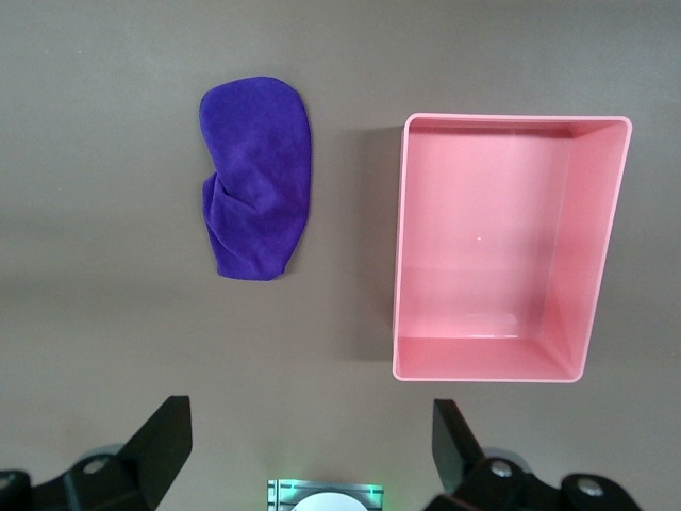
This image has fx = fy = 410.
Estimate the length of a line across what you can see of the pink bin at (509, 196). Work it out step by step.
True span ≈ 24.7 cm
Opposite edges: (398, 242), (605, 253)
Span in the image = sqrt((605 - 398)^2 + (253 - 242)^2) = 207 px
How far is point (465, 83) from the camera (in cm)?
51.2
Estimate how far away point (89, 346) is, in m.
0.627
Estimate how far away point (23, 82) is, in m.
0.520
